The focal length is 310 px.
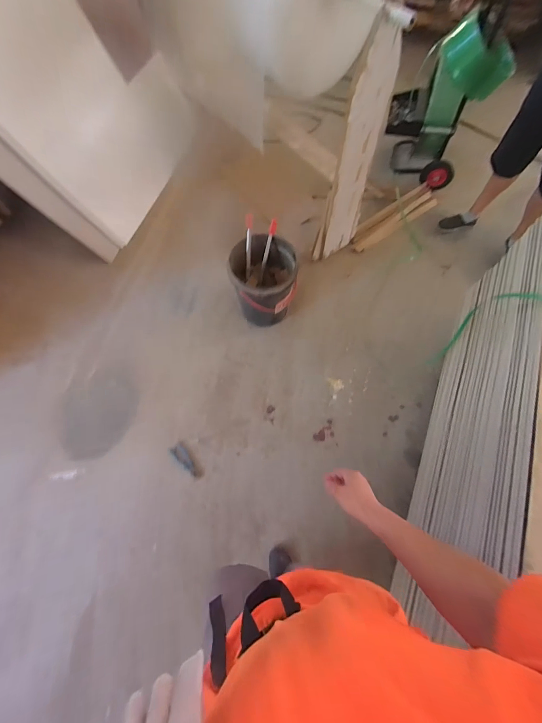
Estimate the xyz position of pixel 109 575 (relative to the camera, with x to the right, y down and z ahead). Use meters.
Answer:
(-0.672, 0.892, 1.309)

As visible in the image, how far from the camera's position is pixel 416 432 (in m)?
1.520

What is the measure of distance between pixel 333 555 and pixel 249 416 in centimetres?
70.0

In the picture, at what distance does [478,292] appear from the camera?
4.886ft

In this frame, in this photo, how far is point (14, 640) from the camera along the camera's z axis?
121.5 cm

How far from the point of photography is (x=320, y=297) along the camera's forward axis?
1.875 m

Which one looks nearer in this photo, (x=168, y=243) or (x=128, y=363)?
(x=128, y=363)

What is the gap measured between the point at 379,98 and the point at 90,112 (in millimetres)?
1698

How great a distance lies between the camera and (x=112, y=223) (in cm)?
200.0

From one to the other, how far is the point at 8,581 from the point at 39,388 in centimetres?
83.3

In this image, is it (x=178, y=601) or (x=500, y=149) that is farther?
(x=500, y=149)

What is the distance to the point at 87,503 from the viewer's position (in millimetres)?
1401

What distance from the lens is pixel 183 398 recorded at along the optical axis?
1575 millimetres

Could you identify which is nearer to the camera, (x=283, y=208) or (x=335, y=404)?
(x=335, y=404)

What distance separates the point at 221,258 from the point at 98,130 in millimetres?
1087

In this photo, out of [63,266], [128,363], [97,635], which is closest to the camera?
[97,635]

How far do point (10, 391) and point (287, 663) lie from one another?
1861 millimetres

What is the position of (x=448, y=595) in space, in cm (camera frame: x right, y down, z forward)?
(23.2, 30.7, 41.0)

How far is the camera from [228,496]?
4.673 feet

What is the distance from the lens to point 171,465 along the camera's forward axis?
57.87 inches

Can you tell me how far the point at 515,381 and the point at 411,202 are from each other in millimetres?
1672

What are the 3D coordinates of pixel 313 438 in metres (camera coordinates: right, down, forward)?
(0.207, 0.378, 1.538)

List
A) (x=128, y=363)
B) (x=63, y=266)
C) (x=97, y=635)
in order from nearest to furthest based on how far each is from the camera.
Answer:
1. (x=97, y=635)
2. (x=128, y=363)
3. (x=63, y=266)
